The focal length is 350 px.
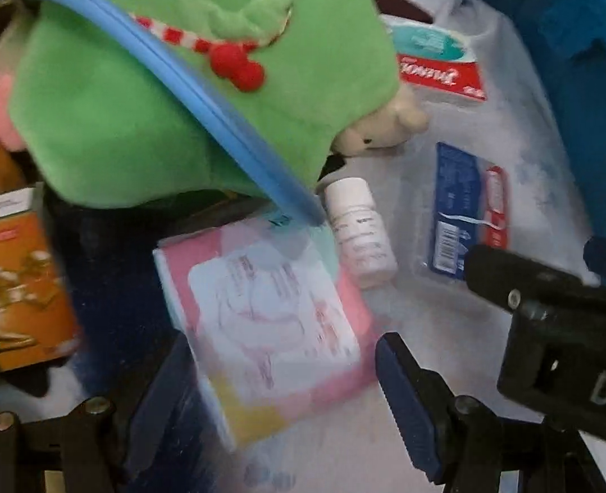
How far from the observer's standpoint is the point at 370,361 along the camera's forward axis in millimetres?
118

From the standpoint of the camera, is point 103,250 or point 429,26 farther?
point 429,26

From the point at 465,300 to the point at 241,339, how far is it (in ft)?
0.424

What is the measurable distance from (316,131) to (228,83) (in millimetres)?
45

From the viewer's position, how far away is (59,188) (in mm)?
92

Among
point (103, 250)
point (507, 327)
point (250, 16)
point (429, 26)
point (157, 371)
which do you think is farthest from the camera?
point (429, 26)

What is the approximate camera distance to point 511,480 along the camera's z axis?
0.142 metres

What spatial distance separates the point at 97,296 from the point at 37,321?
3.4 cm

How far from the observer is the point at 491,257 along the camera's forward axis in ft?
0.341

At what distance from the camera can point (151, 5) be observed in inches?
3.82

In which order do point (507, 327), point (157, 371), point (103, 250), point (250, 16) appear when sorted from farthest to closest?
point (507, 327), point (103, 250), point (250, 16), point (157, 371)

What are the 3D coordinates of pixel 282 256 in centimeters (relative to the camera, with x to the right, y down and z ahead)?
(-0.7, 0.3, 12.2)

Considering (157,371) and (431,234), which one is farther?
(431,234)

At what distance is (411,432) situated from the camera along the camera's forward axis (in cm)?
7.6

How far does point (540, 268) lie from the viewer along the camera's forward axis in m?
0.084

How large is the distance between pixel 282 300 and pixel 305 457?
8.6 centimetres

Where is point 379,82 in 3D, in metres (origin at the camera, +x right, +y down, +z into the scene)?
(0.038, -0.079, 0.152)

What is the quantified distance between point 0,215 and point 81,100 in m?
0.048

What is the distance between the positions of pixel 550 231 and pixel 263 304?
0.214 m

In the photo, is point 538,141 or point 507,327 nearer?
point 507,327

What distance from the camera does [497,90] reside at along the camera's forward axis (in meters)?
0.244

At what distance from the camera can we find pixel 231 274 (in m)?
0.117

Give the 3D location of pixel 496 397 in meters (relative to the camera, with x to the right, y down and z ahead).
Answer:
(0.111, 0.084, 0.160)
